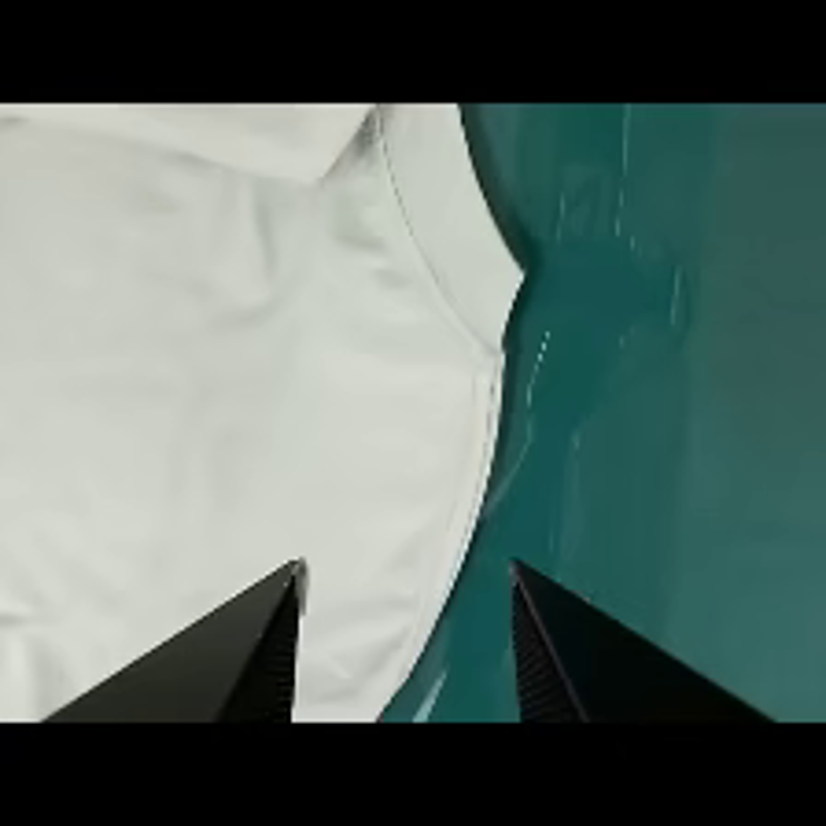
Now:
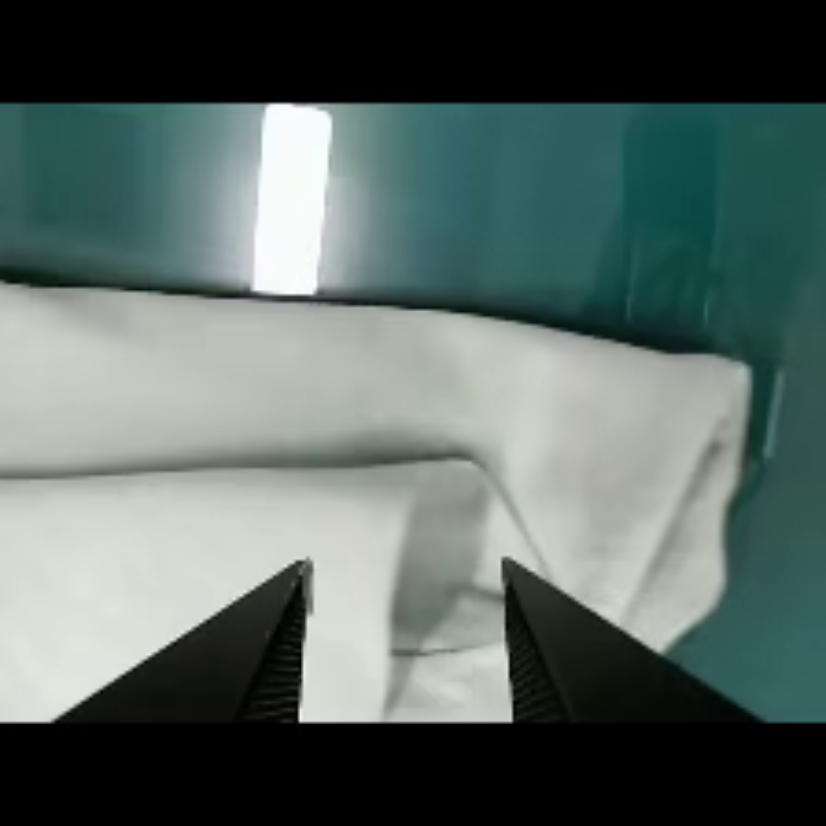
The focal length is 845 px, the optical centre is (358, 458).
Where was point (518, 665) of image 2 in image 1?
on the gripper
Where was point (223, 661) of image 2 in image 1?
on the gripper
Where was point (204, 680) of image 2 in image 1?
on the gripper
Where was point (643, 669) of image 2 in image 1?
on the gripper
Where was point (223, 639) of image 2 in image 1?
on the gripper
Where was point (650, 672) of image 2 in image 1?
on the gripper
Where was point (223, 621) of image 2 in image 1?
on the gripper
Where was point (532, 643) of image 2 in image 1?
on the gripper
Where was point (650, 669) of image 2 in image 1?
on the gripper
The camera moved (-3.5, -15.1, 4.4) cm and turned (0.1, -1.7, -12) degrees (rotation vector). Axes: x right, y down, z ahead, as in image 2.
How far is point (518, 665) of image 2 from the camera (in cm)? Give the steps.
Match in image 1: it moves with the camera, so can't triangulate
Depth by eye ≈ 16.2 cm
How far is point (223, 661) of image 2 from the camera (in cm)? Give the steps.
Match in image 1: it moves with the camera, so can't triangulate
Depth by eye ≈ 12.0 cm
